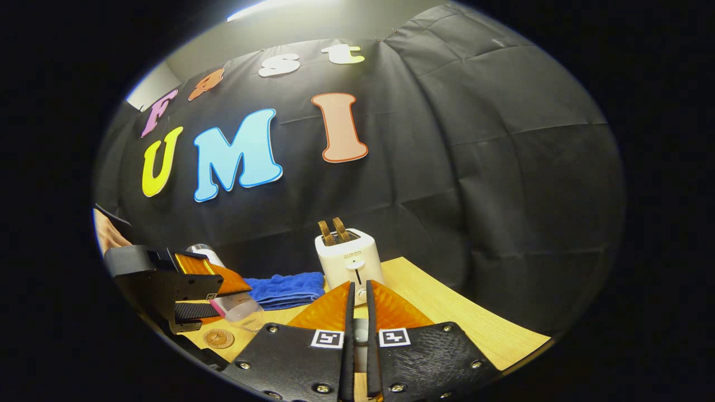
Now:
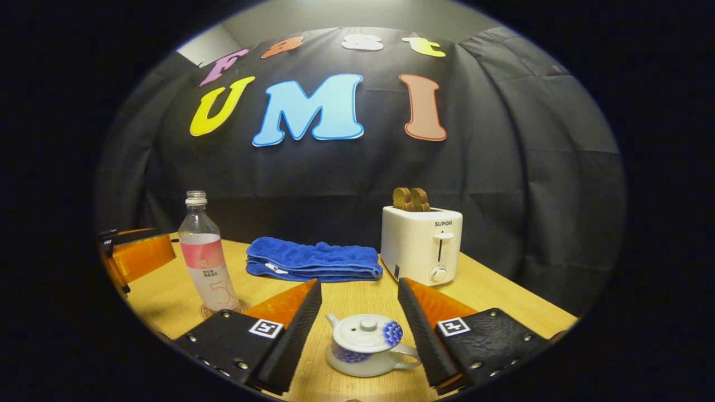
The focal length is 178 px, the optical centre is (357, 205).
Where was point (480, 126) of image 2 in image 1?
[402, 131]
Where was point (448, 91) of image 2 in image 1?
[368, 99]
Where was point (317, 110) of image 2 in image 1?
[240, 157]
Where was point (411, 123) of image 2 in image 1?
[328, 149]
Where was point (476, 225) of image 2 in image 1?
[412, 233]
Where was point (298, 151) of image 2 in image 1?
[233, 201]
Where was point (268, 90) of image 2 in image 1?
[196, 141]
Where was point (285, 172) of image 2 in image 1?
[228, 221]
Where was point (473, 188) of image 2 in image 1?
[403, 196]
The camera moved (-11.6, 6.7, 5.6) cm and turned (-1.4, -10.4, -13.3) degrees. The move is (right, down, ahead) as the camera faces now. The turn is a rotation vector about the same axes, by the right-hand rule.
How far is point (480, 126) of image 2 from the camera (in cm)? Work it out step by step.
Match in image 1: (402, 131)
Lens distortion: too large to triangulate
Depth by eye ≈ 49.3 cm
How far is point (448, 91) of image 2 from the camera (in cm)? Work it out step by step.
Match in image 1: (368, 99)
Lens distortion: too large to triangulate
Depth by eye ≈ 51.3 cm
